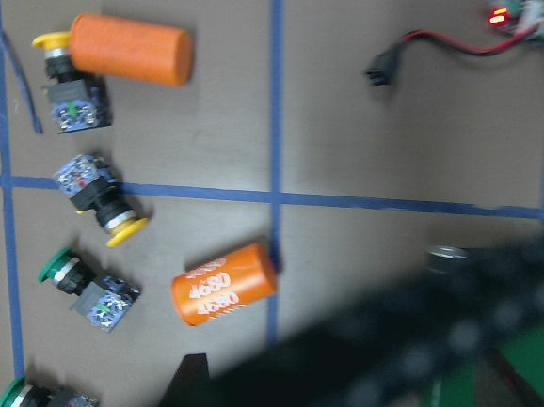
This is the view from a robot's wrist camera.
**Question:** Please indicate whether the yellow cap located at <51, 40> is to the right or left of the gripper jaws in the image. Answer in JSON.
**Answer:** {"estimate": "left"}

**Question:** Is the green cap located at <63, 255> located at a straight-line distance greater than 100 mm from the gripper's fingertips? Answer in JSON.
**Answer:** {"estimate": true}

**Question:** With respect to the picture, does the yellow cap located at <51, 40> head down or up to reach the green cap located at <63, 255>? Answer in JSON.
**Answer:** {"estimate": "down"}

**Question:** Advancing 470 mm: do the gripper fingertips stop short of the yellow cap located at <51, 40>? Answer in JSON.
**Answer:** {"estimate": false}

